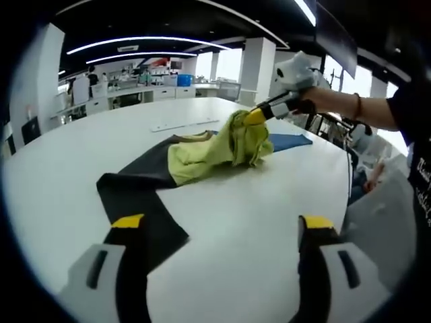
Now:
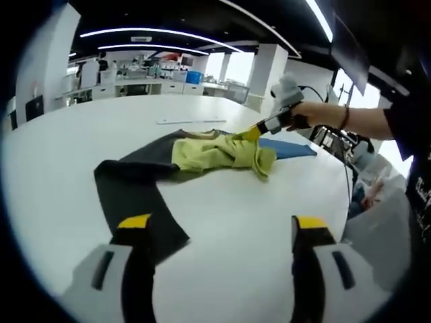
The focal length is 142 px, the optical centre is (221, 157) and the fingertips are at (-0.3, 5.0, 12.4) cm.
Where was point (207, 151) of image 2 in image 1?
[201, 152]
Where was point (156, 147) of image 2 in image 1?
[152, 154]
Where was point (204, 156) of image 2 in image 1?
[198, 158]
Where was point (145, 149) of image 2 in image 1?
[141, 158]
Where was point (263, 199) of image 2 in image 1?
[263, 195]
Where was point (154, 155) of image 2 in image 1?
[151, 163]
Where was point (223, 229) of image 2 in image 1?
[223, 227]
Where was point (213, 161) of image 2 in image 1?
[208, 162]
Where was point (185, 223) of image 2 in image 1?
[185, 223]
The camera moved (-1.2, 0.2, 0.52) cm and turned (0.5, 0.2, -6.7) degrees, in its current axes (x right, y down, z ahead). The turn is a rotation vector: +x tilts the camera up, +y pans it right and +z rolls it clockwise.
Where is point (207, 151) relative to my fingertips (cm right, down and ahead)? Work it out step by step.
Same point in image 1: (201, 152)
Lens distortion: small
Without the rotation = (201, 152) rotated by (-0.5, -0.2, 6.7) degrees = (201, 151)
Disparity in x = 201 - 207 = -6 px, too small to triangulate
Depth ≈ 29.0 cm
Right of the camera ≈ -2.8 cm
Down from the camera ≈ -1.4 cm
From the fingertips = (right, down, depth) - fingertips = (-2.8, -1.4, 29.0) - (-0.3, 5.0, 12.4) = (-2.5, -6.4, 16.6) cm
Between the fingers? no
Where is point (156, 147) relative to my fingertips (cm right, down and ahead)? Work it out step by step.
Same point in image 1: (152, 154)
Lens distortion: small
Without the rotation = (152, 154) rotated by (-0.5, -0.2, 6.7) degrees = (152, 147)
Disparity in x = 152 - 156 = -4 px, too small to triangulate
Depth ≈ 31.5 cm
Right of the camera ≈ -15.5 cm
Down from the camera ≈ -2.6 cm
From the fingertips = (right, down, depth) - fingertips = (-15.5, -2.6, 31.5) - (-0.3, 5.0, 12.4) = (-15.2, -7.6, 19.1) cm
Between the fingers? no
